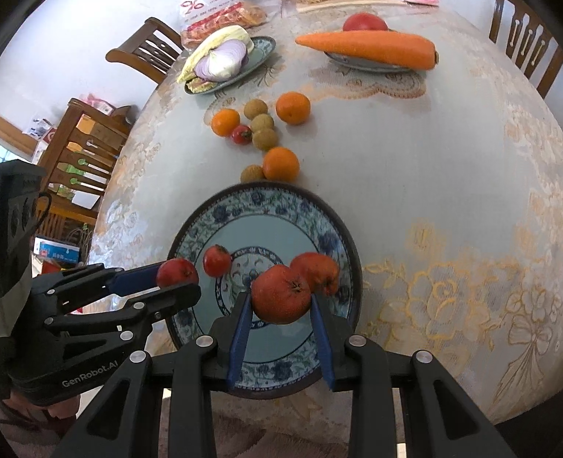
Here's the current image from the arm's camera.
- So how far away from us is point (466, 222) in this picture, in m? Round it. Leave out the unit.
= 0.14
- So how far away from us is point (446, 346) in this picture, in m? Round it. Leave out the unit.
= 0.12
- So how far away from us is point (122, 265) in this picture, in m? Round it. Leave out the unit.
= 0.26
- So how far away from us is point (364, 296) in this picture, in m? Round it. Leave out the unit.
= 0.15
